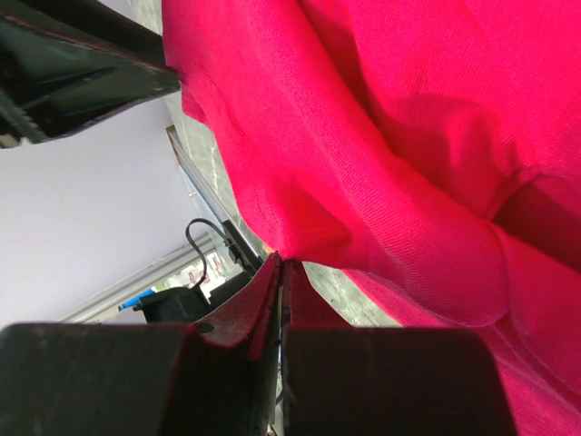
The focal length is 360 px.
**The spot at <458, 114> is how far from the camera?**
3.2 in

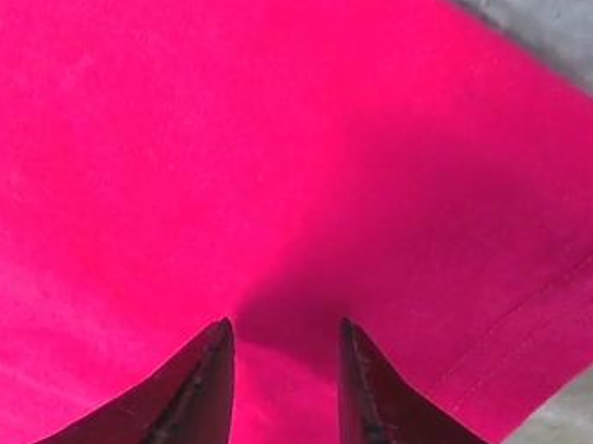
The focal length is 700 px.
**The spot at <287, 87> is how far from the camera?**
5.0 in

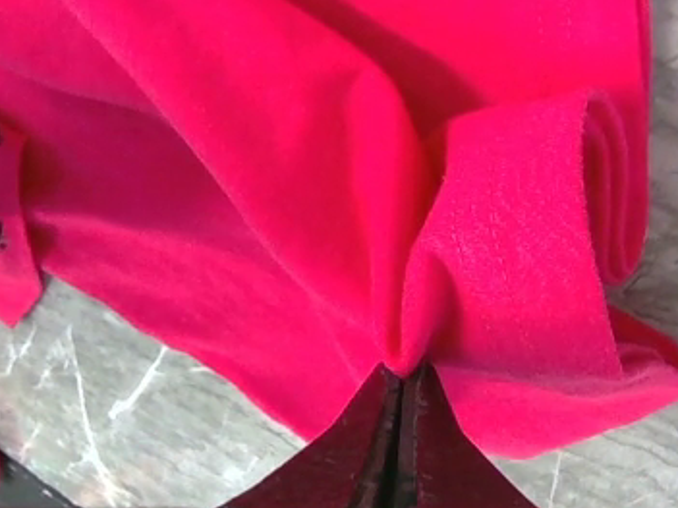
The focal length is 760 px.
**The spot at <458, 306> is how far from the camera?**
5.6 in

